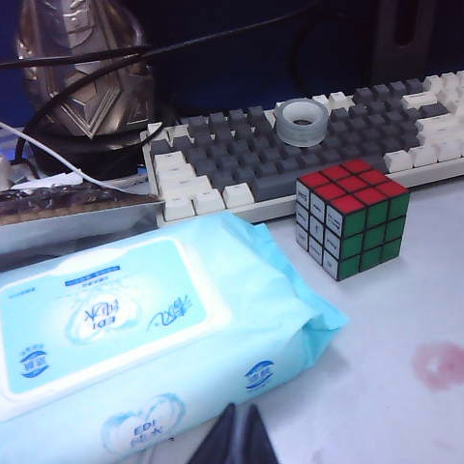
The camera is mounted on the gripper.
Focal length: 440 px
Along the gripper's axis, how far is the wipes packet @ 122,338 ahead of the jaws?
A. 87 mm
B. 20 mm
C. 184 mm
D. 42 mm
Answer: A.
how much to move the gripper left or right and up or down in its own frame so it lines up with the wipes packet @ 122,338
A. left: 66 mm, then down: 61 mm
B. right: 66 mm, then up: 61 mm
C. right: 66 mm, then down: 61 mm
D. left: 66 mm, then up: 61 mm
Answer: A.
